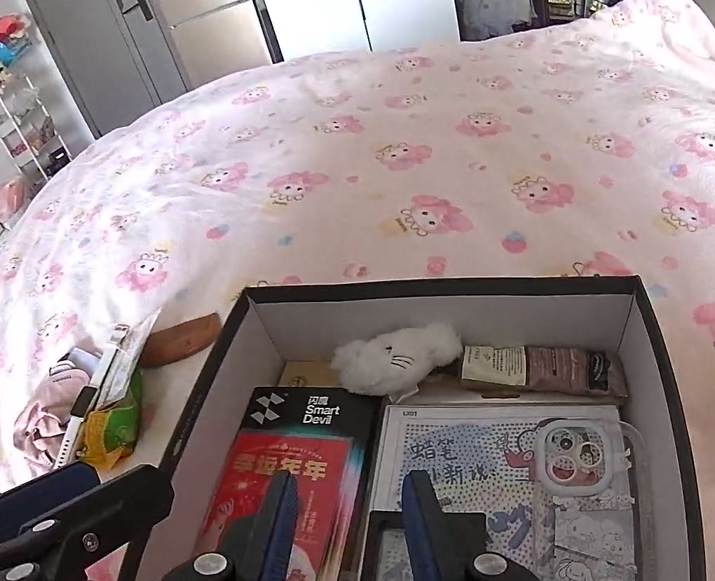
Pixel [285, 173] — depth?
About 24.7 inches
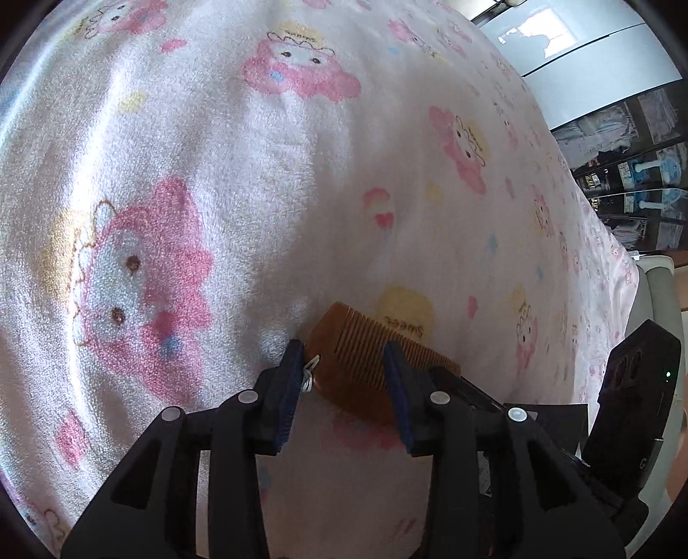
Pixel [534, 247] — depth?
About 11.0 inches
